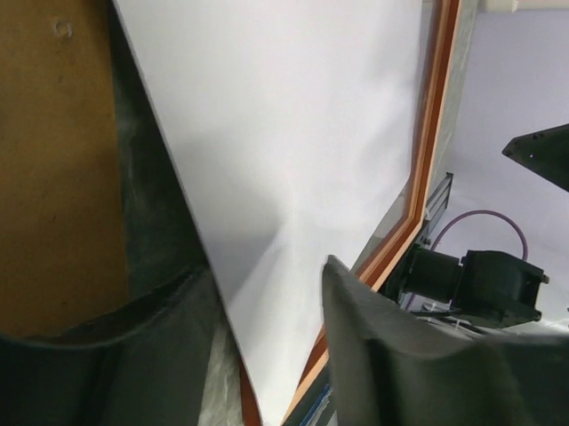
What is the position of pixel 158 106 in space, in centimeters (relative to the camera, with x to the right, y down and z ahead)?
(-4.0, -3.3, 12.1)

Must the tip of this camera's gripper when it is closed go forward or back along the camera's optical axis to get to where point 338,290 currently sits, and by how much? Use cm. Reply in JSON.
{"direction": "back", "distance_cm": 4.4}

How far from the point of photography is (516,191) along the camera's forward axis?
0.671 m

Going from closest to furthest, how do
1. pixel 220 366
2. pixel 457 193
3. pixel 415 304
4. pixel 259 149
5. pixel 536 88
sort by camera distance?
pixel 259 149 → pixel 220 366 → pixel 415 304 → pixel 536 88 → pixel 457 193

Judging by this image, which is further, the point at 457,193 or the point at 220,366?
the point at 457,193

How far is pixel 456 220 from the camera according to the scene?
751 millimetres

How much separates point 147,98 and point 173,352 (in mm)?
77

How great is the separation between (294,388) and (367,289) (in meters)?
0.173

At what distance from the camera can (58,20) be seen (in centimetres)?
9.1

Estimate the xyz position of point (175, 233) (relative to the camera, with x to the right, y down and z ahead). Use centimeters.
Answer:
(-4.1, 0.8, 14.5)

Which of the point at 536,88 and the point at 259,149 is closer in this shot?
the point at 259,149

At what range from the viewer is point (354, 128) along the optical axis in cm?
26.3

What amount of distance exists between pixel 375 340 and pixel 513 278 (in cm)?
44.4

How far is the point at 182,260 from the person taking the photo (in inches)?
5.99

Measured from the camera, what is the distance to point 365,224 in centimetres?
33.5

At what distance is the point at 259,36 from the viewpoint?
15.5 cm

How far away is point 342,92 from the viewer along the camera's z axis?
233mm

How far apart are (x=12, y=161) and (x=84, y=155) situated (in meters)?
0.018

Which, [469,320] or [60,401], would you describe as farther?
[469,320]

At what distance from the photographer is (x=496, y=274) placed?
0.440 m

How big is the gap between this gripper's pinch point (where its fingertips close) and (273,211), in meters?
0.048

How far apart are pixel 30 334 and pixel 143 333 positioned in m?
0.052

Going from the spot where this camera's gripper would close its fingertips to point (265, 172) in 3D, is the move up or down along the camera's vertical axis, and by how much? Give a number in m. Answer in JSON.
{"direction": "up", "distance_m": 0.037}

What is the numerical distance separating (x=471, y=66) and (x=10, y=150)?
2.326 feet

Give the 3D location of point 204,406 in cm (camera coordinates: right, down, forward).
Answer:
(-4.0, 9.7, 19.2)

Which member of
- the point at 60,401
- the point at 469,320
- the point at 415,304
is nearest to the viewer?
the point at 60,401

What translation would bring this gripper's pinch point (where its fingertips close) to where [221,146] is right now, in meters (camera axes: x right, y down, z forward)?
(-0.019, -0.044, 0.000)
